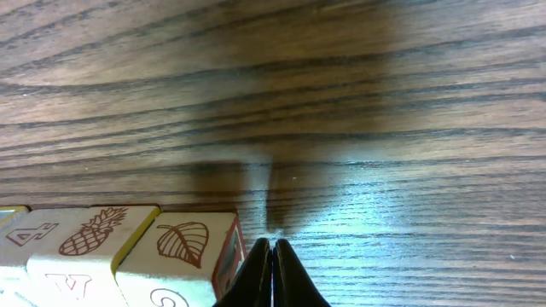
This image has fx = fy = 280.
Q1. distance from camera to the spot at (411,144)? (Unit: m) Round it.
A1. 0.08

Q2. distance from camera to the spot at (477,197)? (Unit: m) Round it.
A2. 0.09

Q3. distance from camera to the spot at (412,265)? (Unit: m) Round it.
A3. 0.10

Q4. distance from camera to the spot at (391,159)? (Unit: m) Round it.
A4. 0.08

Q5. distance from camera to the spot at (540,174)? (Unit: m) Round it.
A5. 0.08

